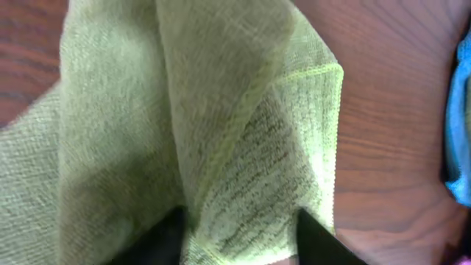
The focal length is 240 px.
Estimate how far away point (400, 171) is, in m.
0.22
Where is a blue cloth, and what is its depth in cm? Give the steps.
Location: (457, 137)
Opposite edges: (457, 51), (457, 201)
Size in the image = 201 − 51 = 150 px
Physical size ≈ 17.3 cm
Depth = focal length × physical size ÷ size in the image = 240 × 17.3 ÷ 150 = 27.7 cm
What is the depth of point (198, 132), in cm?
9.8
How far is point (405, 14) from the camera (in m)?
0.23
